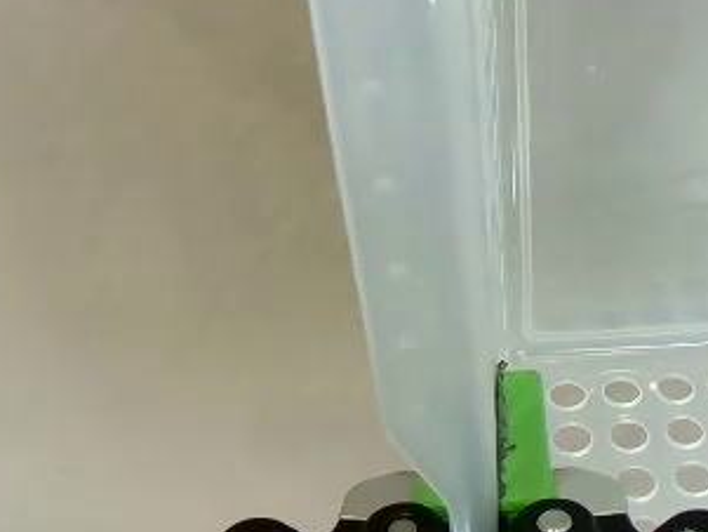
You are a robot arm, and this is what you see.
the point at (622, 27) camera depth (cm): 15
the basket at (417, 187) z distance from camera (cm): 8
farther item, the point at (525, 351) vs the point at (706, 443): point at (525, 351)
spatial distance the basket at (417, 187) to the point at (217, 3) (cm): 10
